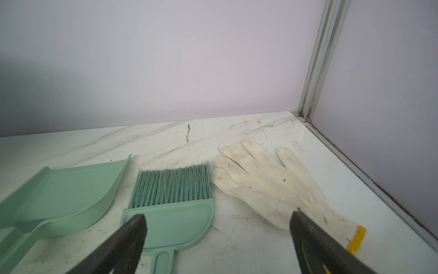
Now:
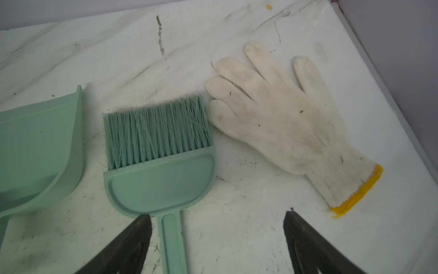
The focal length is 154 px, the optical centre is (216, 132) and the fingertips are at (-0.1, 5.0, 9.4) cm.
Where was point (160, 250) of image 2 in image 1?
out of view
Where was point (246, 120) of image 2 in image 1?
[240, 182]
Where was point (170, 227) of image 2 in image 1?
[162, 266]
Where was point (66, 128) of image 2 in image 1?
[110, 179]
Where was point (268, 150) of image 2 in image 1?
[256, 203]
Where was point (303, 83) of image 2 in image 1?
[284, 162]
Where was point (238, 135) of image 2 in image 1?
[232, 191]
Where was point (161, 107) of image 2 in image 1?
[178, 169]
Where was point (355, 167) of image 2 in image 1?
[339, 227]
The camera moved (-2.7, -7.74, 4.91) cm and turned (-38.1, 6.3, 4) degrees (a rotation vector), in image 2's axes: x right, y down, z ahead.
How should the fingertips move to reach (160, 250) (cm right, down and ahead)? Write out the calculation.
Match in image 1: out of view, so can't triangulate
Depth by eye ≈ 15.0 cm
Right of the camera ≈ -5.5 cm
Down from the camera ≈ 10.7 cm
From the fingertips = (right, down, depth) - fingertips = (-5.5, 10.7, 15.0) - (-0.1, 5.0, 9.4) = (-5.4, 5.7, 5.6) cm
Would closing now pinch that exact spot? no
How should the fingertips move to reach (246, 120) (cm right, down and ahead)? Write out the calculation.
Match in image 1: (240, 182)
Lens distortion: small, but non-square pixels can throw off triangulation
Depth by eye ≈ 18.3 cm
Right of the camera = (x - centre x) × depth / focal length = (246 - 216) × 18.3 / 154 = 3.6 cm
Down from the camera = (y - centre y) × depth / focal length = (120 - 132) × 18.3 / 154 = -1.4 cm
From the fingertips = (right, down, depth) - fingertips = (3.6, -1.4, 18.3) - (-0.1, 5.0, 9.4) = (3.7, -6.4, 8.9) cm
Would closing now pinch that exact spot? no
